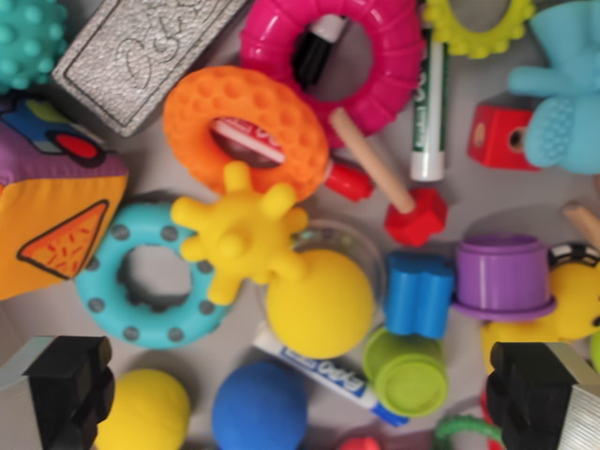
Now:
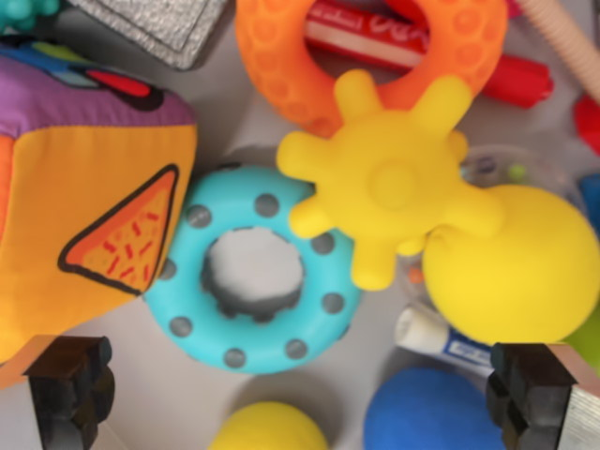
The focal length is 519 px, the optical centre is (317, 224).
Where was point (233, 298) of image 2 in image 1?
[142, 291]
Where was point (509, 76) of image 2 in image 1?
[343, 180]
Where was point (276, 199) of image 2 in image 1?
[176, 230]
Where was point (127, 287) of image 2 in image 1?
[60, 274]
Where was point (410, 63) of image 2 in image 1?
[279, 160]
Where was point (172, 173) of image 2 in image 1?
[103, 205]
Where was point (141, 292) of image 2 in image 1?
[69, 278]
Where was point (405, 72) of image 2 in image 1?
[277, 164]
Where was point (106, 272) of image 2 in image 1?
[47, 263]
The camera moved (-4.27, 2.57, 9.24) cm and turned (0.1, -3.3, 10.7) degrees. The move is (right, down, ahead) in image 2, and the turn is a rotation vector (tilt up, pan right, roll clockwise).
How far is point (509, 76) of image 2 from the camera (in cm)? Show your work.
Same point in image 1: (343, 180)
Lens distortion: small
Without the rotation = (343, 180) rotated by (-0.1, 3.3, -10.7) degrees = (364, 174)
Shift in x = 364 - 509 = -145 px
Pixels from centre = 364 - 317 = 47 px
Depth = (focal length * move right - pixels from centre * move ahead) / shift = (519 * (-4.27) - 47 * 9.24) / (-145) = (-2216.13 - 434.28) / (-145) = -2650.41 / (-145) = 18.3 cm
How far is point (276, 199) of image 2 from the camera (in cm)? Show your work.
Same point in image 1: (176, 230)
Lens distortion: small
Without the rotation = (176, 230) rotated by (-0.1, 3.3, -10.7) degrees = (211, 254)
Shift in x = 211 - 276 = -65 px
Pixels from centre = 211 - 317 = -106 px
Depth = (focal length * move right - pixels from centre * move ahead) / shift = (519 * (-4.27) - (-106) * 9.24) / (-65) = (-2216.13 - (-979.44)) / (-65) = -1236.69 / (-65) = 19.0 cm
